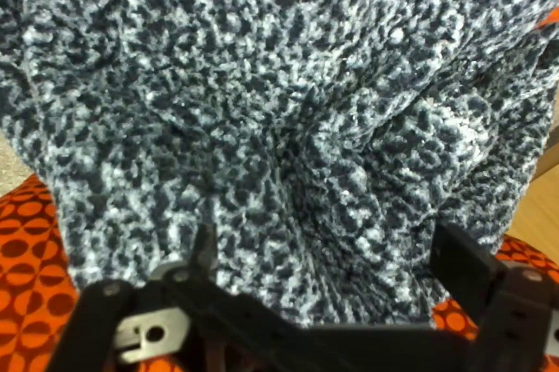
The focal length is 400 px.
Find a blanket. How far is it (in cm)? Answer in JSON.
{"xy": [234, 97], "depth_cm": 25.1}
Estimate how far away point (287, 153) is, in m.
0.269
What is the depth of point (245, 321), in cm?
8.9
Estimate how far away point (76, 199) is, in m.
0.190
